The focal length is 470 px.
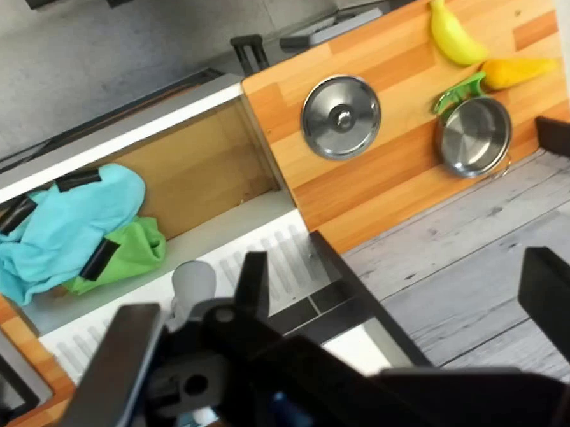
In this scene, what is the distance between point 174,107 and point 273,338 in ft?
1.519

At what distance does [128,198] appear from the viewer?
22.21 inches

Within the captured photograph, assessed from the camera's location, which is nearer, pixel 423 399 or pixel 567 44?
pixel 423 399

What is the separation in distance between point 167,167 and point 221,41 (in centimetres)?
51.2

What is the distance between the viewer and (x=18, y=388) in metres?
0.522

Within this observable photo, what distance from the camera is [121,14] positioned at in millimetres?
949

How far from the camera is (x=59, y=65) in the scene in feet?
3.140

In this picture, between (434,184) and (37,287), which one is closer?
(37,287)

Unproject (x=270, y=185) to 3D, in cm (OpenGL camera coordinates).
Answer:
(-1.9, 3.8, -64.3)

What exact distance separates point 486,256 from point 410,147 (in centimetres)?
16.2

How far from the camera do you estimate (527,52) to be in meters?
0.553

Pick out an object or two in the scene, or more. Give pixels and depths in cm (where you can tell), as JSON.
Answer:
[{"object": "orange-yellow carrot", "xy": [518, 72], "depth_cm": 52.6}, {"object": "grey plank wall", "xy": [483, 272], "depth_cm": 45.4}, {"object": "pot", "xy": [474, 136], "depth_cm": 56.7}, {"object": "matte grey tap nozzle", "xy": [195, 285]}, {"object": "lid", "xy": [341, 118], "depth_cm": 52.4}, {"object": "wooden desk", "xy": [411, 112], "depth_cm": 54.5}]

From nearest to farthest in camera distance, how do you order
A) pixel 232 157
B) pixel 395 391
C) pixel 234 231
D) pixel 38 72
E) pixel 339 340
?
pixel 395 391, pixel 339 340, pixel 234 231, pixel 232 157, pixel 38 72

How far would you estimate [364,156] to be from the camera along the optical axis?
1.810 feet

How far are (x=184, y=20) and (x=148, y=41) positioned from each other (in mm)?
85

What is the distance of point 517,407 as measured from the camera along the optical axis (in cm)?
8.4

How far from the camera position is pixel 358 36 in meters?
0.503

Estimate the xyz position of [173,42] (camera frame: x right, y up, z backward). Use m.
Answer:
(-0.229, 0.353, -0.987)
